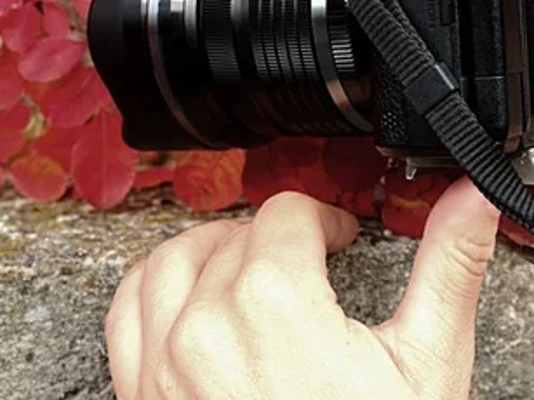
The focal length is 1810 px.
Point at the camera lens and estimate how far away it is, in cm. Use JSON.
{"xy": [228, 28], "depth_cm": 55.7}
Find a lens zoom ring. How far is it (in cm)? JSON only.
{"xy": [291, 21], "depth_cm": 54.2}
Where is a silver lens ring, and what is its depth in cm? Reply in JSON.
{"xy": [155, 18], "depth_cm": 56.2}
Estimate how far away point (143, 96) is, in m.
0.57
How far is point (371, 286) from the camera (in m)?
0.57
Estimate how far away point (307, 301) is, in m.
0.48
